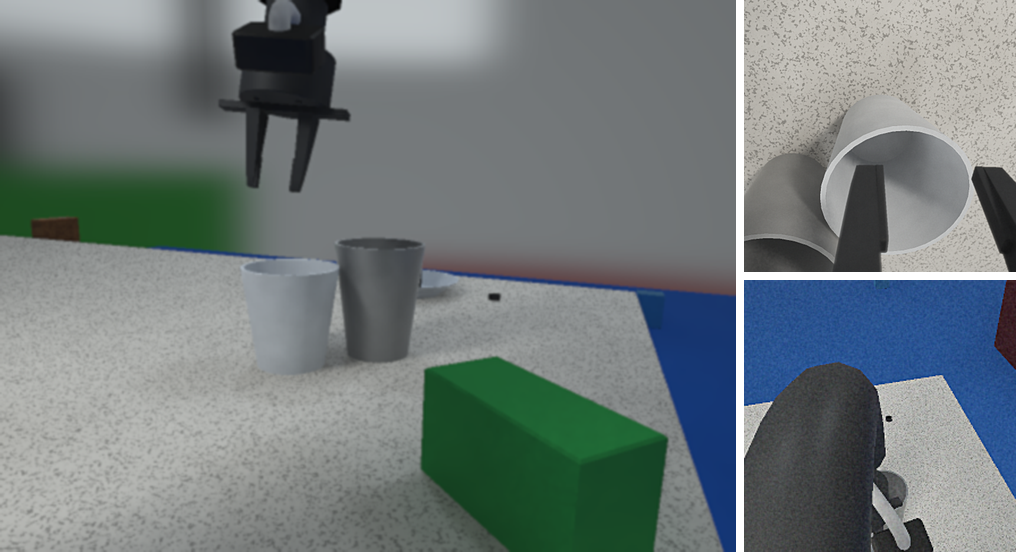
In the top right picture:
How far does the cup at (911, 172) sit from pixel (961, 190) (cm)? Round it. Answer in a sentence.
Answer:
The vector from pixel (961, 190) to the cup at (911, 172) has a length of 6 centimetres.
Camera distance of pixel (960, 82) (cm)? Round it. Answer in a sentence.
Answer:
In camera coordinates, pixel (960, 82) has a depth of 26 centimetres.
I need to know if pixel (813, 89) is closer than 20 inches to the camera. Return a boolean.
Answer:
true
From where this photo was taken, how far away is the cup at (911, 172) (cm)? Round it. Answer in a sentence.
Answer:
Seen from the camera, the cup at (911, 172) lies at a depth of 26 centimetres.
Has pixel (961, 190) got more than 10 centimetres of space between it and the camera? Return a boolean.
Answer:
true
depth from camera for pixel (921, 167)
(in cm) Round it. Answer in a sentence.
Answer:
Pixel (921, 167) lies at roughly 25 centimetres from the camera.
